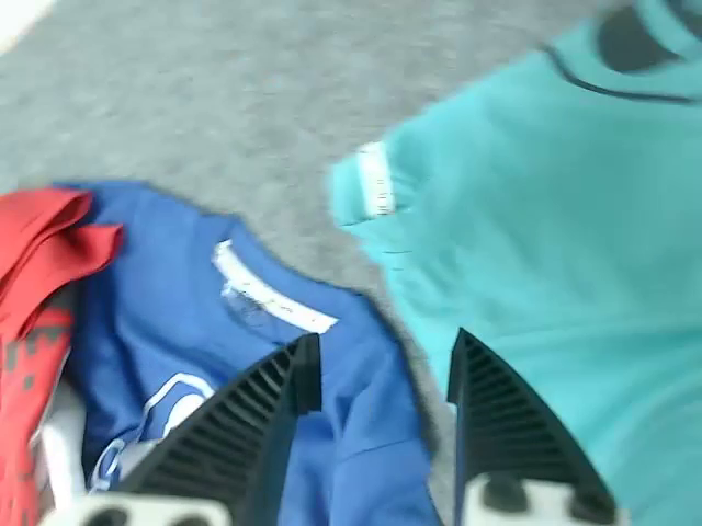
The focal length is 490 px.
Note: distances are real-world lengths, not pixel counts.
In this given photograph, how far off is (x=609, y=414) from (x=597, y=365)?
21 millimetres

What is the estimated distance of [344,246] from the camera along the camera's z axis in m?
0.27

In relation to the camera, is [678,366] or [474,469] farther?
[678,366]

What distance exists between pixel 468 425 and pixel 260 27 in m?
0.29

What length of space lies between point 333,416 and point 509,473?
0.17m

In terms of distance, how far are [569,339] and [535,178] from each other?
2.79 inches

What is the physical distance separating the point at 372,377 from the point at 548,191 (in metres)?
0.12

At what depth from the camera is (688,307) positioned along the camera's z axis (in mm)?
201

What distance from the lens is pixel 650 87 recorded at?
216 millimetres

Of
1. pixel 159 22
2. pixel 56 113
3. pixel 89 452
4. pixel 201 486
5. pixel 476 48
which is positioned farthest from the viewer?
pixel 56 113

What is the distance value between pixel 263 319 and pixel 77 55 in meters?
0.26

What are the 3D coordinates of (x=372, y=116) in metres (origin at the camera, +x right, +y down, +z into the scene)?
(0.013, -0.081, 0.270)

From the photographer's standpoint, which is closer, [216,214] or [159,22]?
[216,214]

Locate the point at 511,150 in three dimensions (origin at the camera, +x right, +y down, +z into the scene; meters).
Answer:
(0.072, -0.050, 0.218)

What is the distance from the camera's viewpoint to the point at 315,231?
0.28m

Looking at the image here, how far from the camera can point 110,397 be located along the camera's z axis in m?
0.30

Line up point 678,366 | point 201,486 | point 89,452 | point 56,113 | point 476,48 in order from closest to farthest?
point 201,486
point 678,366
point 476,48
point 89,452
point 56,113

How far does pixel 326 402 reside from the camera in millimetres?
252

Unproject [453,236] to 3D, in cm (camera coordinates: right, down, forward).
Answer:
(4.6, -1.2, 21.9)

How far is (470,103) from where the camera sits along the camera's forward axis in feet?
0.75

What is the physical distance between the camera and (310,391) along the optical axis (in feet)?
0.40

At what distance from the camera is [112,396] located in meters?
0.30
